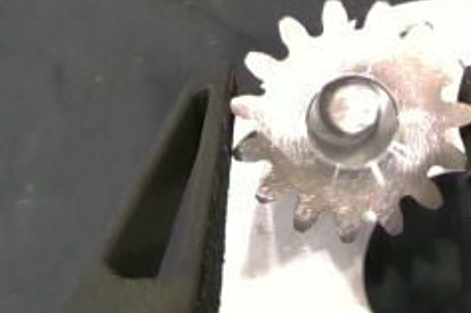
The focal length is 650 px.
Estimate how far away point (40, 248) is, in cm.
16.6
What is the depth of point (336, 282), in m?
0.165
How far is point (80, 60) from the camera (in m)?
0.165
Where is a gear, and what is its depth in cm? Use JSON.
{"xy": [356, 116], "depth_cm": 11.3}
